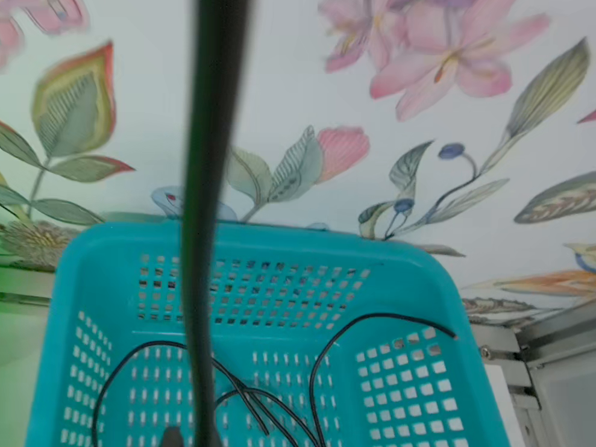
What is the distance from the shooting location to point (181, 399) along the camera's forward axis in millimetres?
295

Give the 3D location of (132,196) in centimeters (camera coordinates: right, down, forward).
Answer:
(-10.8, -1.7, 24.6)

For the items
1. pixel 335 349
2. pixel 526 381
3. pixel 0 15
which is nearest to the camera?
pixel 0 15

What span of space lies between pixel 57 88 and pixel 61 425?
0.16 meters

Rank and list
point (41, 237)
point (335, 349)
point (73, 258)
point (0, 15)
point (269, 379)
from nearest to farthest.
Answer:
1. point (0, 15)
2. point (73, 258)
3. point (41, 237)
4. point (269, 379)
5. point (335, 349)

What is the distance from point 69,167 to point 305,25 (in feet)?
0.50

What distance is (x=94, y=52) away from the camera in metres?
0.17

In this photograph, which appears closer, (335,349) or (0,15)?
(0,15)

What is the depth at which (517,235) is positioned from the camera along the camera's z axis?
33.3 centimetres

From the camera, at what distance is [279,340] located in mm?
349

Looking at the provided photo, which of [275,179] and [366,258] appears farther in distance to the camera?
[366,258]

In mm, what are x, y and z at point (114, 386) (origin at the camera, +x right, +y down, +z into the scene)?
(-135, 113, 275)

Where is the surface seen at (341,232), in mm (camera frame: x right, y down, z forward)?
(27, 6, 308)

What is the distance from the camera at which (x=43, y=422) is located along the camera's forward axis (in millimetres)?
172

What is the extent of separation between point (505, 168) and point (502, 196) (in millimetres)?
29

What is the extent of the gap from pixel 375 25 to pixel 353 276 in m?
0.17

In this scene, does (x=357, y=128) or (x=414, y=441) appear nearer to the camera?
(x=357, y=128)

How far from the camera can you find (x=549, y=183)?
0.29 meters

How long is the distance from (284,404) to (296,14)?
0.841 feet

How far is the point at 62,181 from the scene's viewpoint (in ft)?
0.74

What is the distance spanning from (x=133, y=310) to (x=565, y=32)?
0.28 m

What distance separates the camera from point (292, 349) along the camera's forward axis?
351 millimetres

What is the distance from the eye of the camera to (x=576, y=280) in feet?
1.31
